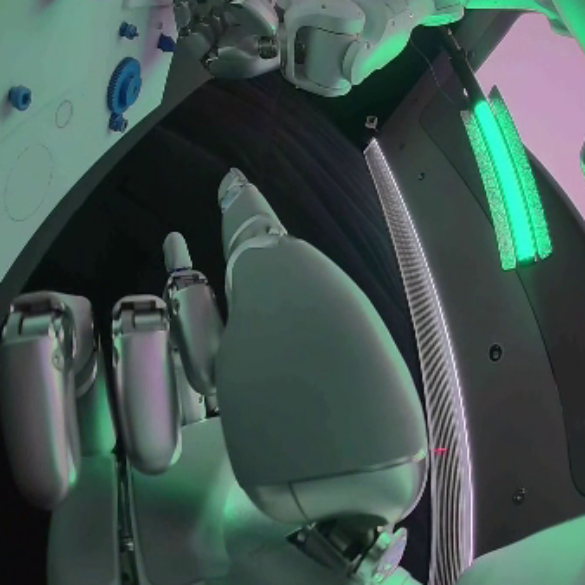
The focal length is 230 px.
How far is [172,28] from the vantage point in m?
0.219

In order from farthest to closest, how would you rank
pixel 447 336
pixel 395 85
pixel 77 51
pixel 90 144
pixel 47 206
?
pixel 395 85
pixel 447 336
pixel 90 144
pixel 47 206
pixel 77 51

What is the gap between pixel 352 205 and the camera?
172.1 cm

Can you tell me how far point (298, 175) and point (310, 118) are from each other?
4.034ft

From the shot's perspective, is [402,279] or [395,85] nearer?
[402,279]

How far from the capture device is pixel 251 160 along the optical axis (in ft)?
3.296

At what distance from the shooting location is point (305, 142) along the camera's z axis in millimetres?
1651

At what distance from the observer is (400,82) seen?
8.193 feet

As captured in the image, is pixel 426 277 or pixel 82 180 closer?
pixel 82 180

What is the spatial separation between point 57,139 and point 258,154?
105.1 cm

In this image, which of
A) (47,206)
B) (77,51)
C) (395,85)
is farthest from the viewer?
(395,85)

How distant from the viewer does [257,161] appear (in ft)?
3.391

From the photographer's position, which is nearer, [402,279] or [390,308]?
[390,308]

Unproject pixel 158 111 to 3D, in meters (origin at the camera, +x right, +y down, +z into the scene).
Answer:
(-0.250, -0.287, 0.349)

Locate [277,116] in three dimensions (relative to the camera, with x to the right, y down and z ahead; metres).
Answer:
(-0.072, -1.037, 1.541)

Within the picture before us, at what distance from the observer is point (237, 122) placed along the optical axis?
3.526 feet

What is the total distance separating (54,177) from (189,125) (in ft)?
2.619

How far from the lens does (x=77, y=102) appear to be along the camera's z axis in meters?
0.126

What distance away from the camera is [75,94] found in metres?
0.118

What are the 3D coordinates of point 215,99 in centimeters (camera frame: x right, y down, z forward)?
(-37.9, -83.1, 103.1)

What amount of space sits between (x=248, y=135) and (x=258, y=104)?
0.510 metres

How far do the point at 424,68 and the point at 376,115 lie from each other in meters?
0.891

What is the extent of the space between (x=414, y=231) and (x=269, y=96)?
152.1cm
